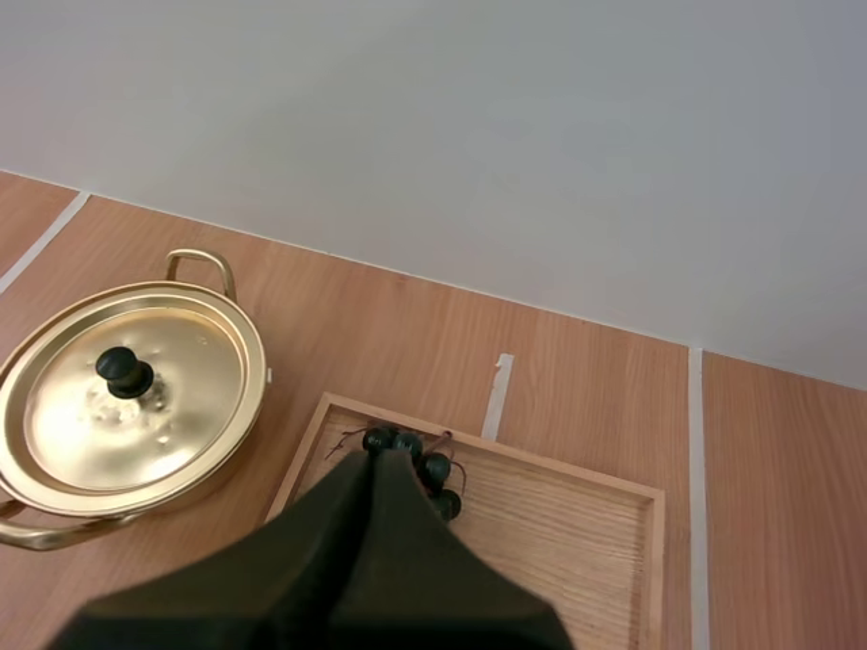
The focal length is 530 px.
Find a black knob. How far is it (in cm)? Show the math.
Position in the image: (128, 375)
Edges: (103, 352), (142, 392)
Size in the image = √((142 − 103)² + (392 − 352)²) = 56 px
Real size ≈ 3.3 cm
Depth = focal length × real size ÷ size in the image = 530 × 3.3 ÷ 56 = 31.2 cm
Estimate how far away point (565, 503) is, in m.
0.380
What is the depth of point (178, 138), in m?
0.437
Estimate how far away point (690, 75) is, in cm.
28.9
